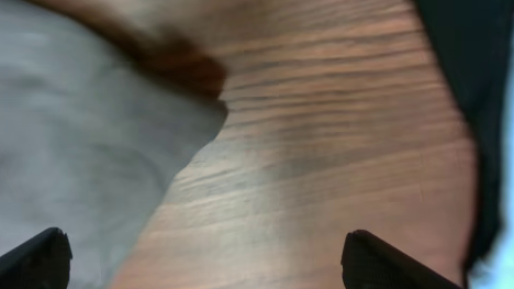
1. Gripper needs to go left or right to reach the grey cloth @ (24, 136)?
I'm going with left.
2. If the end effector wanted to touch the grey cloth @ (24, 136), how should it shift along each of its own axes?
Go 105 mm to the left, 25 mm down and 110 mm forward.
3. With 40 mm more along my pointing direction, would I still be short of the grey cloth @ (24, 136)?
yes
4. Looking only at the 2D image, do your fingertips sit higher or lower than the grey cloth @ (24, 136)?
The fingertips are lower in the 2D image.
